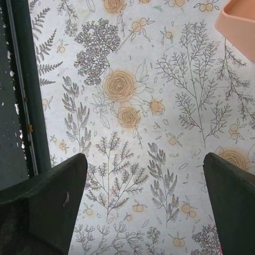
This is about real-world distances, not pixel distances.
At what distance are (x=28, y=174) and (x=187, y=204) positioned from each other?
21.9 centimetres

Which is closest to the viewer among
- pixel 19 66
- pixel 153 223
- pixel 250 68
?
pixel 250 68

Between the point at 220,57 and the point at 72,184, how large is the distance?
236mm

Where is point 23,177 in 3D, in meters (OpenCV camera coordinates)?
(-0.143, 0.069, 0.328)

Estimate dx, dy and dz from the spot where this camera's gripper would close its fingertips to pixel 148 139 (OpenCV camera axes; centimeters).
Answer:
(1.5, -0.4, 14.5)

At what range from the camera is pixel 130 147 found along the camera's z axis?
299 mm

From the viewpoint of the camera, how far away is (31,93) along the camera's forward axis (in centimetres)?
32.4

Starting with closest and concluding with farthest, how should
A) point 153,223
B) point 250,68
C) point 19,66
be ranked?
point 250,68 < point 153,223 < point 19,66

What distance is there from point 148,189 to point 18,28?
27.7cm

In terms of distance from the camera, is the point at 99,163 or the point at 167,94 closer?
the point at 167,94

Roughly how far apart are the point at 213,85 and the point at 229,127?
0.056 meters

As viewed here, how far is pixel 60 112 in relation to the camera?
0.314 metres

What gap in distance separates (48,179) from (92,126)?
208mm

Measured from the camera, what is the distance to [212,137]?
279 mm

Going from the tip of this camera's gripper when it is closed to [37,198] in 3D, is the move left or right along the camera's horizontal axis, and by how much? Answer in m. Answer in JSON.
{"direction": "left", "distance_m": 0.044}

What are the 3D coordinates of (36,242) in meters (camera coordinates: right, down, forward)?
(-0.033, 0.042, 0.085)

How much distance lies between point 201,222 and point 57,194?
0.241 meters

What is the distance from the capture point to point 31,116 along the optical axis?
325 mm

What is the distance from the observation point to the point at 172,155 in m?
0.289

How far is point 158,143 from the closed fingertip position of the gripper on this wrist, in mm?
146

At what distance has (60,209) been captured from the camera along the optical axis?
0.107 metres

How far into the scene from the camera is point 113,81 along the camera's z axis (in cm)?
29.9

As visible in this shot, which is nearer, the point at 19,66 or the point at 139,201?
the point at 139,201

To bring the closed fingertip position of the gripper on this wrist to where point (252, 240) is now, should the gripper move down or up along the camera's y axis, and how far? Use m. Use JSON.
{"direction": "down", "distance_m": 0.020}

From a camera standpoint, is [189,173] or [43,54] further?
[43,54]

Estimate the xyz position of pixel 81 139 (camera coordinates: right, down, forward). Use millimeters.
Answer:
(-60, 16, 311)

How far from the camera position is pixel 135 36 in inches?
11.43
